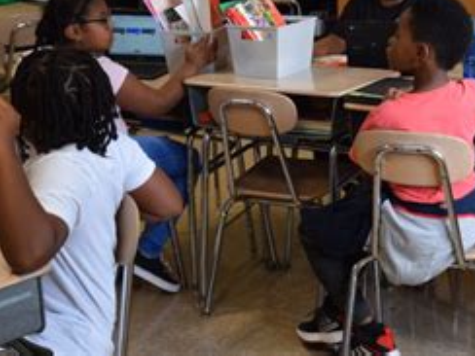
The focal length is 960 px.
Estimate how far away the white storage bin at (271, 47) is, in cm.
303.3
